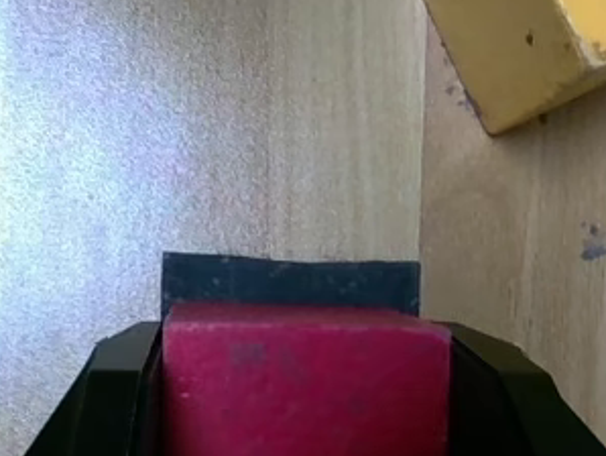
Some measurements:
Does the camera see the surface at 574,3 at a greater distance than the surface at 495,424?
Yes
Identify the one closer to the camera: the surface at 426,161 or the small bright red cube at pixel 295,448. Reply in plain English.
Comparing the surface at 426,161 with the small bright red cube at pixel 295,448, the nearer to the camera is the small bright red cube at pixel 295,448.
Tell me the distance from the viewpoint to the surface at 173,202. In inches, please. Reply in plain English.
From the lens, the surface at 173,202 is about 6.1 in away.
What's nearer the camera in this picture, the surface at 535,115 or the surface at 318,408? Reply in plain English.
Between the surface at 535,115 and the surface at 318,408, the lens is nearest to the surface at 318,408.
